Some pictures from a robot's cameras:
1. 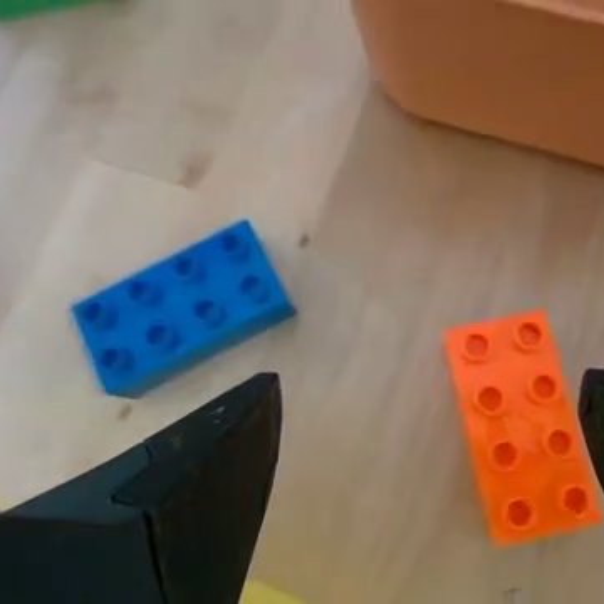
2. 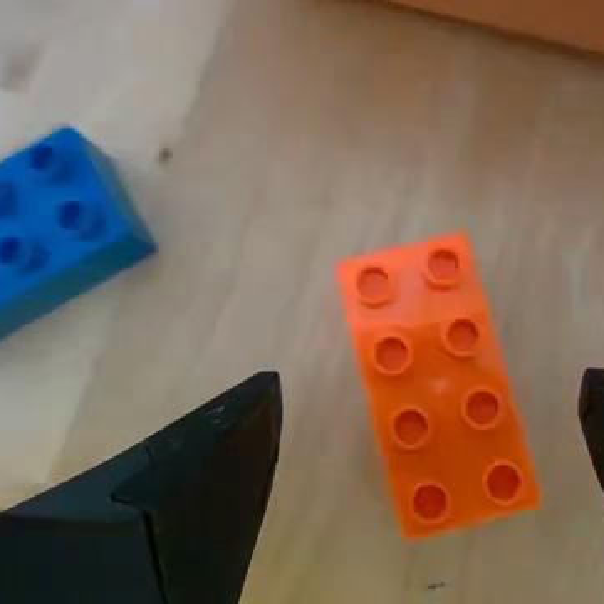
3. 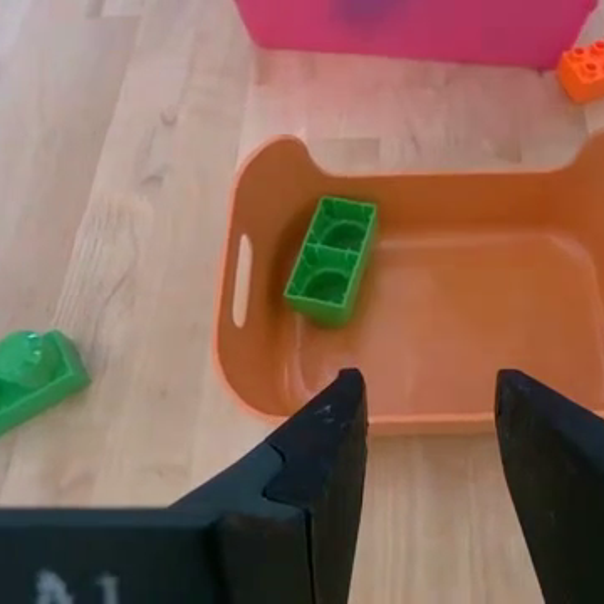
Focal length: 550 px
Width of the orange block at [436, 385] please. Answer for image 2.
Around 3.0 cm

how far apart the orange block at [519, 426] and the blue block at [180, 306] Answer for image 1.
Around 10.9 cm

